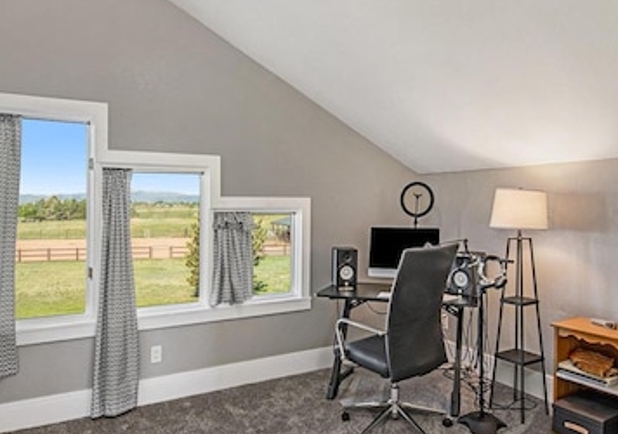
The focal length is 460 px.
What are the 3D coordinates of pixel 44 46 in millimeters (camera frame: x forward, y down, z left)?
(2836, -1026, 1589)

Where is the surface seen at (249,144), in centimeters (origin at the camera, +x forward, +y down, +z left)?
(350, -54, 45)

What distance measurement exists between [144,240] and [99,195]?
1.44ft

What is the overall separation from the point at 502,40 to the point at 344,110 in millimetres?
1541

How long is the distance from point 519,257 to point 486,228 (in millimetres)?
469

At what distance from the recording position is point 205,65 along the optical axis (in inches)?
131

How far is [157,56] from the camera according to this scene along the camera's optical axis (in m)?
3.17

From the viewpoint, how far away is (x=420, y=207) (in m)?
4.21

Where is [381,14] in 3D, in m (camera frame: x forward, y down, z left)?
(2.49, -1.08, -0.39)

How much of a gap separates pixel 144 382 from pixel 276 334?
1.02 metres

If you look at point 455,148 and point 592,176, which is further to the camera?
point 455,148

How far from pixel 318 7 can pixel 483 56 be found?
0.96m

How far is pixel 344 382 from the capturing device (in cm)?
351

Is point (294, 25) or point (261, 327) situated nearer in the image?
point (294, 25)

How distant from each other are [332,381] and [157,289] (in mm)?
1395

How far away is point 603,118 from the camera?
255 cm

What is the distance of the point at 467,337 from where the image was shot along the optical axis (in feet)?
12.6

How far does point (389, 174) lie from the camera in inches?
163

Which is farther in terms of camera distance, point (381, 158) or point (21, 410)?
point (381, 158)

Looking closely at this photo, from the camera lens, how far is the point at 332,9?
2615mm

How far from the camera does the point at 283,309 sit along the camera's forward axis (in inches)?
144
